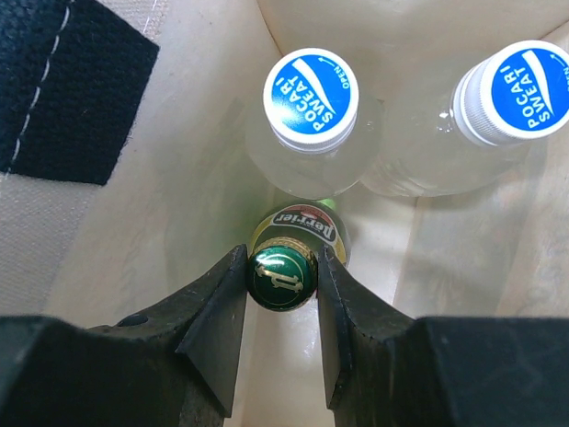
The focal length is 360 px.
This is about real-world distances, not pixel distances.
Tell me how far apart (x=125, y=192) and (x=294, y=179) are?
0.078m

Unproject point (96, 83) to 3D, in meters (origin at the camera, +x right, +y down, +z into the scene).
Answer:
(-0.041, -0.028, 0.078)

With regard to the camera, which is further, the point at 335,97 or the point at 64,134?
the point at 335,97

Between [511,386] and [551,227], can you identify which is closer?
[511,386]

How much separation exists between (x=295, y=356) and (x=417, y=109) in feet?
0.825

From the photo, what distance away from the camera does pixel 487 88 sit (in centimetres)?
10.6

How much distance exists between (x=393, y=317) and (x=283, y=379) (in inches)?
11.11

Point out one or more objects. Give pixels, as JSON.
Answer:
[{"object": "green glass bottle", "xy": [297, 233]}, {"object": "canvas bag", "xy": [205, 176]}]

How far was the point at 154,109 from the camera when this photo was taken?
0.100m

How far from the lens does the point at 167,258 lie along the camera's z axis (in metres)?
0.148

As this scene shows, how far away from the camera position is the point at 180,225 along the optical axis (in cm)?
14.7

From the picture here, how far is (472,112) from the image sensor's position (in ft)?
0.373

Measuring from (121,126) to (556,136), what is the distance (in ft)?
0.537

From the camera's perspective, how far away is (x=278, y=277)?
0.432 feet

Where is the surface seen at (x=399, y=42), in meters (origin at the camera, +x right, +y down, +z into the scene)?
(0.056, -0.083, 0.173)

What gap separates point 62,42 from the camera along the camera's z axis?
0.226 ft

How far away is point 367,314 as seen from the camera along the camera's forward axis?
0.079 m

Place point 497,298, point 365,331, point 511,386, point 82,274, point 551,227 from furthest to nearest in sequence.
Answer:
point 497,298 > point 551,227 > point 82,274 > point 365,331 > point 511,386
